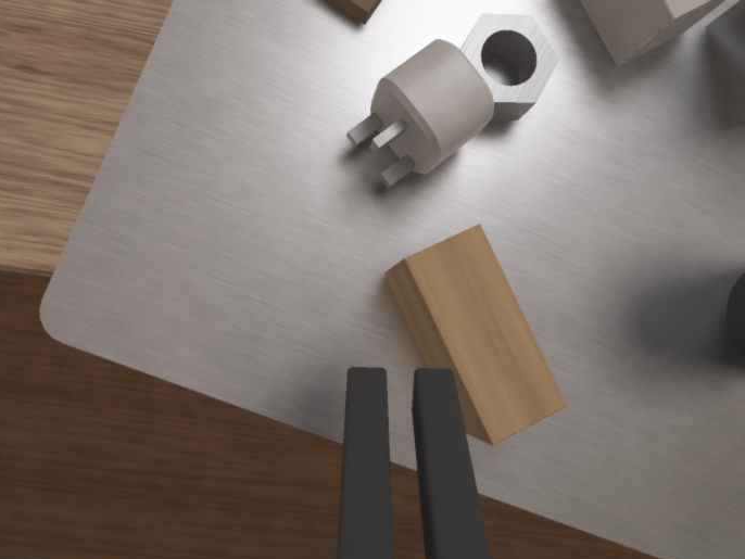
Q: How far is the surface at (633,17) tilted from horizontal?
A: 90 degrees
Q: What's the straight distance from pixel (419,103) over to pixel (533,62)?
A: 2.7 inches
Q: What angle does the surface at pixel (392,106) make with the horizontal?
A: 90 degrees
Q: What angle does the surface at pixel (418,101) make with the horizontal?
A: 1 degree
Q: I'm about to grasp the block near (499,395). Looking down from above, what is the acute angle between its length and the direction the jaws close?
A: 64 degrees
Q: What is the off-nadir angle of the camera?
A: 11 degrees
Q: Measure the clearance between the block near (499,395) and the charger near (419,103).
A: 1.2 inches
